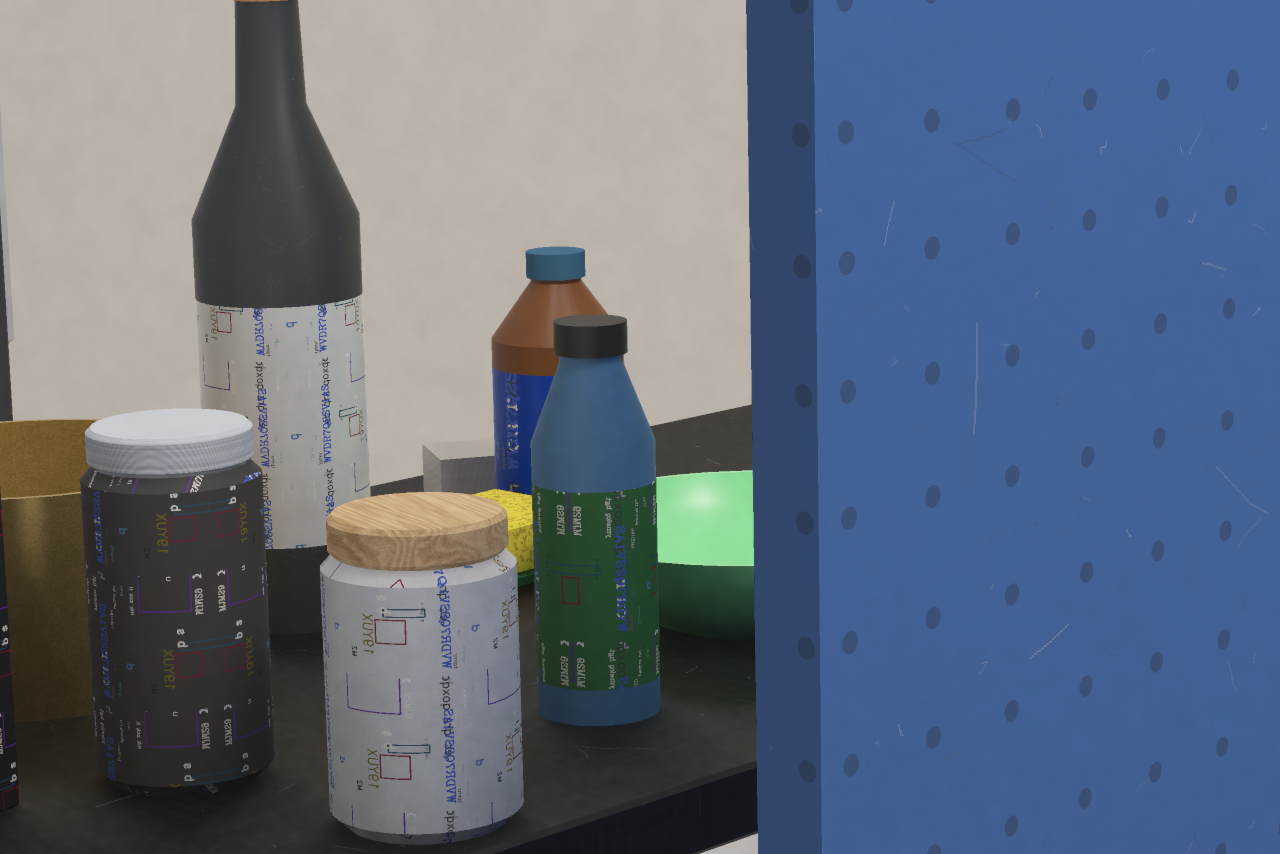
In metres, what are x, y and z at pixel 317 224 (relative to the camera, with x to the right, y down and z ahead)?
(-0.143, -0.090, 1.428)

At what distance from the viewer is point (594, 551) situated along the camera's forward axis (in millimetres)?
1292

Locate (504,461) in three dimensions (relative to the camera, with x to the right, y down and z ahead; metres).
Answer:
(-0.069, 0.017, 1.629)

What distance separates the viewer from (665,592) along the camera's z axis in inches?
54.72

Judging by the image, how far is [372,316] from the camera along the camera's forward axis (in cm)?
407.7

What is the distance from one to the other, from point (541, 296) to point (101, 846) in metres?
0.52

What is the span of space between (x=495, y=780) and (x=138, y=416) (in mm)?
208

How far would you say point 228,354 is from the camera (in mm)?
1438

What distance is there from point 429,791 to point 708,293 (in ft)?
9.05

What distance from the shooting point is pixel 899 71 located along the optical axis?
71.3cm

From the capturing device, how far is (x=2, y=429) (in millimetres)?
1468

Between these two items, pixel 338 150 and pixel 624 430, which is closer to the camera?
pixel 624 430

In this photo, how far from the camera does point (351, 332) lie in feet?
4.76

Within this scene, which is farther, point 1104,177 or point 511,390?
point 511,390

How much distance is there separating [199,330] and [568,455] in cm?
24.6

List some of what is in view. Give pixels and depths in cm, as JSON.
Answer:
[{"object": "jar", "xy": [421, 667], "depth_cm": 114.5}]

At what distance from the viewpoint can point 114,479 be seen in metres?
1.21

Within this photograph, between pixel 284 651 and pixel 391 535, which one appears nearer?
pixel 391 535
